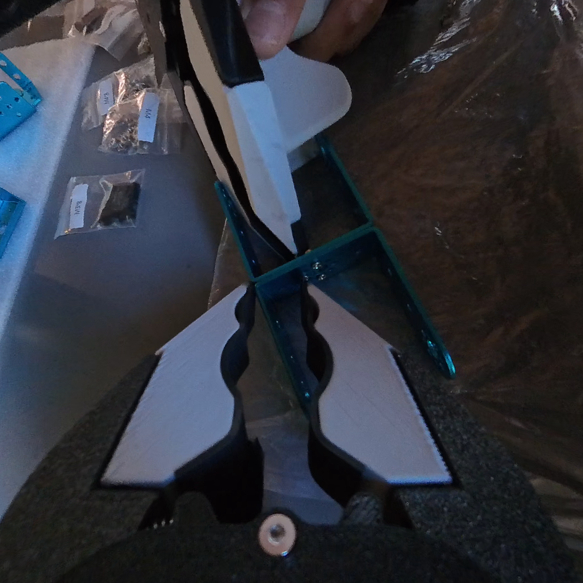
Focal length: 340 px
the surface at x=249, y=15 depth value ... 0.134 m
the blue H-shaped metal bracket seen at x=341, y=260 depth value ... 0.152 m
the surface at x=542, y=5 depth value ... 0.186 m
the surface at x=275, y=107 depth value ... 0.142 m
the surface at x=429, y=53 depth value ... 0.192 m
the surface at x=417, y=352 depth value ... 0.142 m
